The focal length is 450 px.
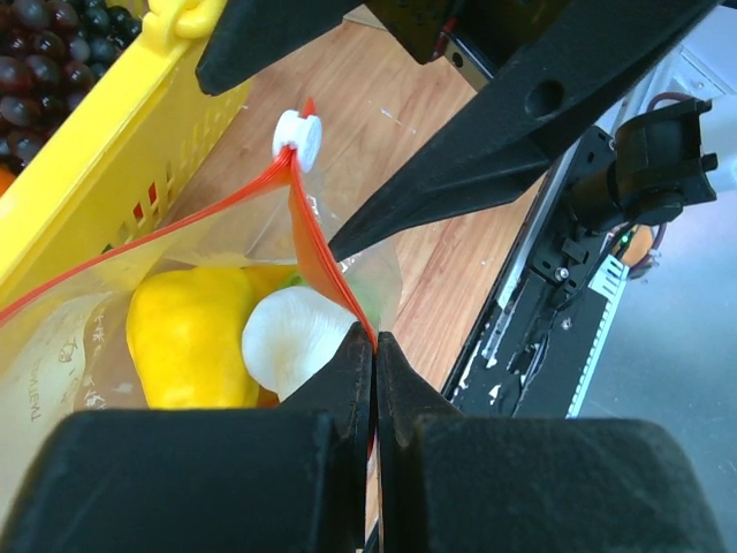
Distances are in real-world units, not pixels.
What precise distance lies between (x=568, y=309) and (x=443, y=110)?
0.243 meters

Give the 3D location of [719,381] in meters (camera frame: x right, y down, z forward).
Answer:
(0.397, 0.117, 0.513)

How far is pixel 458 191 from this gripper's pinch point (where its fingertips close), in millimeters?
60

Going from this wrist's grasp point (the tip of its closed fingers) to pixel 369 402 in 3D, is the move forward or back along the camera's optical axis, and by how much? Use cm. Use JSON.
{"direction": "back", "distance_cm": 5.9}

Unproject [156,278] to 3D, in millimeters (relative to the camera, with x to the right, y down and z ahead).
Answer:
(-116, -1, 236)

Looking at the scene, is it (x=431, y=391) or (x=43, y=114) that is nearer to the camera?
(x=431, y=391)

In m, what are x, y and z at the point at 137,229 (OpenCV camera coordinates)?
(-0.157, -0.033, 0.294)

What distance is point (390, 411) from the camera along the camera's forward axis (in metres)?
0.079

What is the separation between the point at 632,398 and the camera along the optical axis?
0.472 m

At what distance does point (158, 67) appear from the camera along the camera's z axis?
147mm

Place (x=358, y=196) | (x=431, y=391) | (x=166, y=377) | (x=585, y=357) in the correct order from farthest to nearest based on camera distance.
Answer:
(x=585, y=357)
(x=358, y=196)
(x=166, y=377)
(x=431, y=391)

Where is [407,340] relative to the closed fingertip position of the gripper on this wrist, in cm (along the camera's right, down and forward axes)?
(2.9, 3.5, 25.6)

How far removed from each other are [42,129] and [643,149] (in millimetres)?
452

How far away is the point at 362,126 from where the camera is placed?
1.411ft

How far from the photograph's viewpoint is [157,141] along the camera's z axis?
22.5 cm

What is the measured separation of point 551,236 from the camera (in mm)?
466

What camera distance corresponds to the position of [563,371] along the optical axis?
1.472 feet

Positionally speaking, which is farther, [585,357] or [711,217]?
[711,217]

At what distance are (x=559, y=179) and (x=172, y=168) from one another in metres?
0.386

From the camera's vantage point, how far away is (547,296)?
18.13 inches

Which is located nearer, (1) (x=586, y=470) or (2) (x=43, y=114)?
(1) (x=586, y=470)

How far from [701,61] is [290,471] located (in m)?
0.786

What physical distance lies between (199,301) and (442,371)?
248 millimetres

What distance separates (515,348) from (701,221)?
32.3 cm

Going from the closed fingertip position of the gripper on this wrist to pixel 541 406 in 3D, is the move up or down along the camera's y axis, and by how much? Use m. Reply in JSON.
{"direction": "down", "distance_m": 0.103}

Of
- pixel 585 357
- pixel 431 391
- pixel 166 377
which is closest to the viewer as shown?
pixel 431 391

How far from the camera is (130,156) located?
0.201 m
